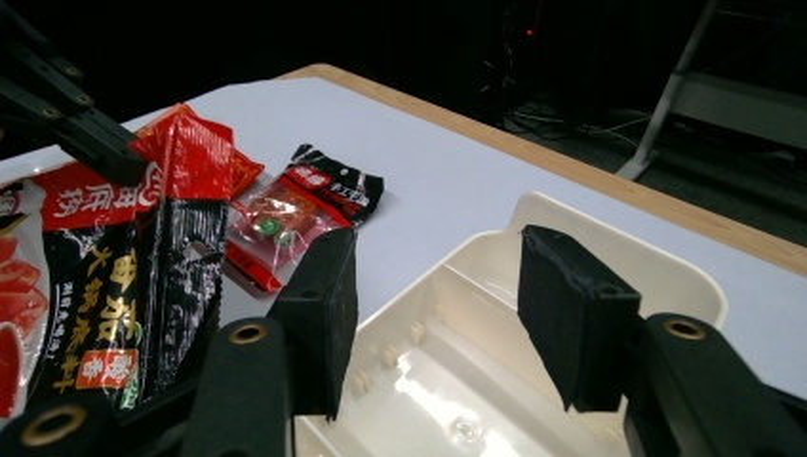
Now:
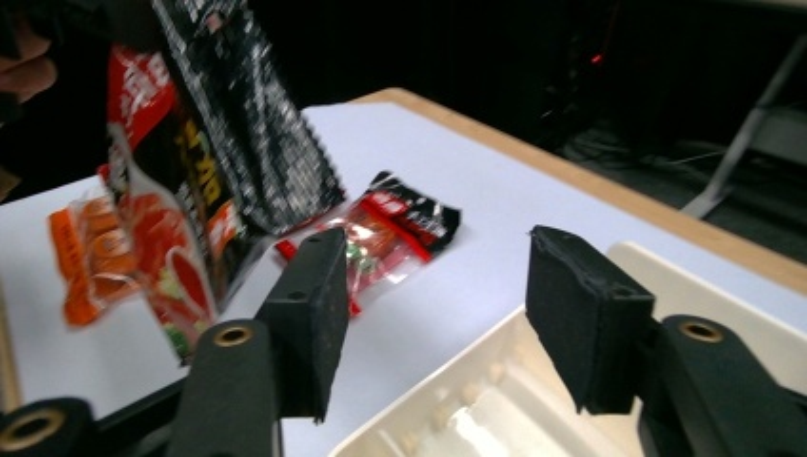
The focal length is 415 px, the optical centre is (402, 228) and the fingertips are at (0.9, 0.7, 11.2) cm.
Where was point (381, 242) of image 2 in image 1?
[301, 215]
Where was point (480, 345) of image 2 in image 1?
[397, 305]
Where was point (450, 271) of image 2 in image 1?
[374, 239]
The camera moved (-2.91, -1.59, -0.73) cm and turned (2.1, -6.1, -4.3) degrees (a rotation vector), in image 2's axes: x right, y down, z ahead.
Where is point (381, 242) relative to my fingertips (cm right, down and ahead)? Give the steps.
In image 1: (301, 215)
Lens distortion: small
Without the rotation = (301, 215) rotated by (-2.1, 6.1, 4.3) degrees = (347, 225)
Parallax in x = 347 - 381 = -34 px
Pixels from centre = 347 - 402 = -55 px
Depth = (focal length · move right - pixels from centre · move ahead) / parallax = (415 · (-2.91) - (-55) · (-0.73)) / (-34) = (-1207.65 - 40.15) / (-34) = -1247.8 / (-34) = 36.7 cm
Right of the camera = (x - centre x) · depth / focal length = (381 - 402) · 36.7 / 415 = -1.9 cm
Down from the camera = (y - centre y) · depth / focal length = (242 - 228) · 36.7 / 415 = 1.2 cm
Offset = (right, down, depth) - fingertips = (-1.9, 1.2, 36.7) - (0.9, 0.7, 11.2) = (-2.8, 0.5, 25.5) cm
If I closed now, would that point be between the fingertips? no
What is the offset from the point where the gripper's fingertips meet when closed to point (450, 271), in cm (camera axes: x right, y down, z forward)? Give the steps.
In image 1: (374, 239)
Lens distortion: small
Without the rotation = (374, 239) rotated by (-2.1, 6.1, 4.3) degrees = (417, 254)
Parallax in x = 417 - 450 = -33 px
Pixels from centre = 417 - 402 = 15 px
Depth = (focal length · move right - pixels from centre · move ahead) / parallax = (415 · (-2.91) - 15 · (-0.73)) / (-33) = (-1207.65 - (-10.95)) / (-33) = -1196.7 / (-33) = 36.3 cm
Right of the camera = (x - centre x) · depth / focal length = (450 - 402) · 36.3 / 415 = 4.2 cm
Down from the camera = (y - centre y) · depth / focal length = (271 - 228) · 36.3 / 415 = 3.8 cm
Offset = (right, down, depth) - fingertips = (4.2, 3.8, 36.3) - (0.9, 0.7, 11.2) = (3.3, 3.1, 25.1) cm
If I closed now, would that point be between the fingertips? no
